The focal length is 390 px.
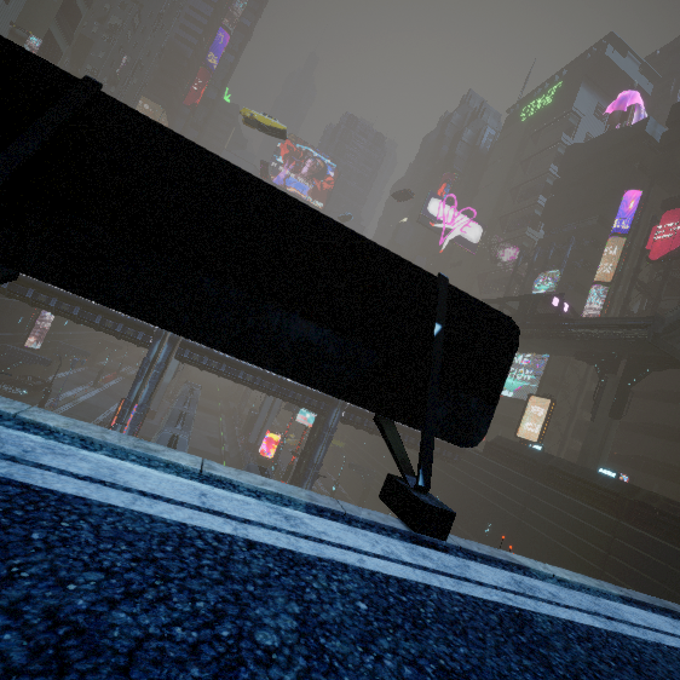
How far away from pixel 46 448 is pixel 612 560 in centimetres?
2727

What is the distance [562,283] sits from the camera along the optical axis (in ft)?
159

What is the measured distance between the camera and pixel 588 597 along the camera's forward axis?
3878 mm

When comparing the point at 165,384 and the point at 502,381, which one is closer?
the point at 502,381

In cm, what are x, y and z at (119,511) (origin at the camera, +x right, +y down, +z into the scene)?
(-111, 86, 195)

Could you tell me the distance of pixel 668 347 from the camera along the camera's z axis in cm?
2473

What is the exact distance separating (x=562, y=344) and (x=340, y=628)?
36182 millimetres

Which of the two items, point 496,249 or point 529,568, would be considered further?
point 496,249

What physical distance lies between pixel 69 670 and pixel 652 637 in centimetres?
452

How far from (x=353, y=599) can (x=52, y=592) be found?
1361 millimetres

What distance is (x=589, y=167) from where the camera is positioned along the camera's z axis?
50.5 m

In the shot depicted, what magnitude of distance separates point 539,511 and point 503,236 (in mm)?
55583

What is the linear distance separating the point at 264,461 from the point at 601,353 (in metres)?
36.2

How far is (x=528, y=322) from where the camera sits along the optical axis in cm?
3465

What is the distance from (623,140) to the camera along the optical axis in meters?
47.2

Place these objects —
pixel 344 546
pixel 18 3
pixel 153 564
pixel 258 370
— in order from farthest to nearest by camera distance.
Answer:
pixel 18 3
pixel 258 370
pixel 344 546
pixel 153 564

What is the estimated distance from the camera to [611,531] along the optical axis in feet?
70.4

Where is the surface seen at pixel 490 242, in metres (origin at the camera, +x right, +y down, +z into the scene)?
(28.27, -18.26, 72.73)

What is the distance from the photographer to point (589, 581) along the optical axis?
4.33 m

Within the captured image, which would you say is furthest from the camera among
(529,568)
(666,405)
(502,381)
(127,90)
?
(127,90)

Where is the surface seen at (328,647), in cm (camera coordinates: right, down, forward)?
(-5, 126, 158)

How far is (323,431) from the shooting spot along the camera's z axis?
30254mm

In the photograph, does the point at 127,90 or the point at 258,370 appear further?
the point at 127,90
